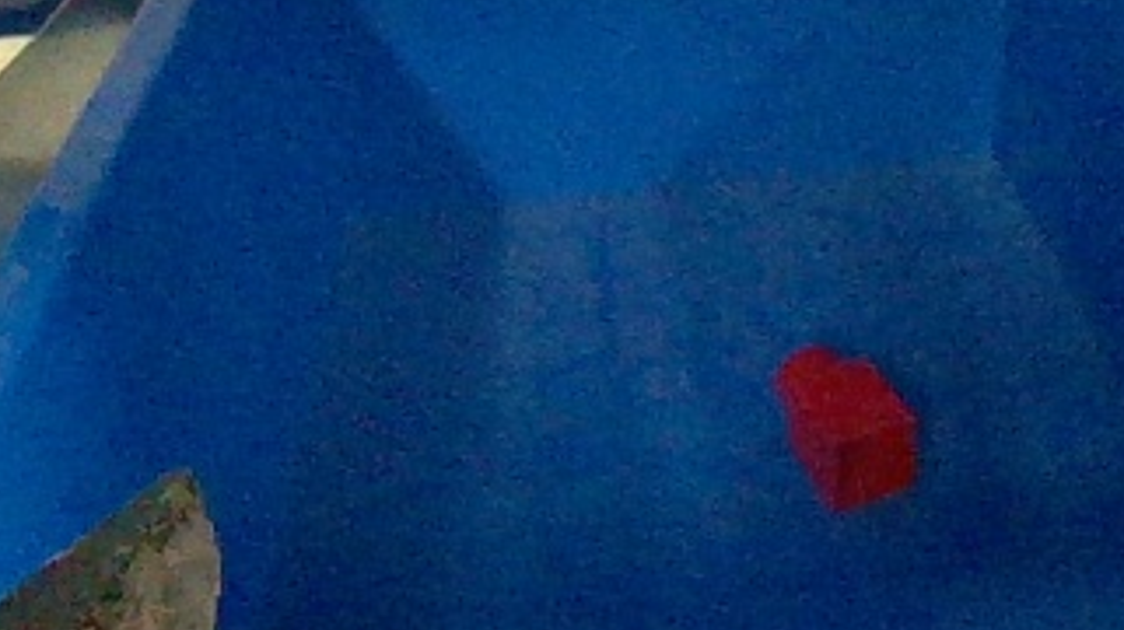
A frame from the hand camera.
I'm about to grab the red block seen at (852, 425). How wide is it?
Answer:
43 millimeters.
